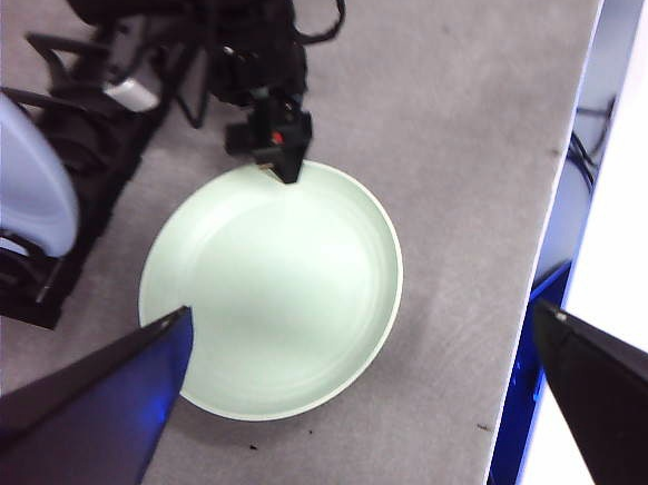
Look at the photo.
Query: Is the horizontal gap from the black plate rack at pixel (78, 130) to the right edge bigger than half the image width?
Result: Yes
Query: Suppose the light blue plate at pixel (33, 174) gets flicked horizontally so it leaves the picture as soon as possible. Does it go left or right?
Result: Left
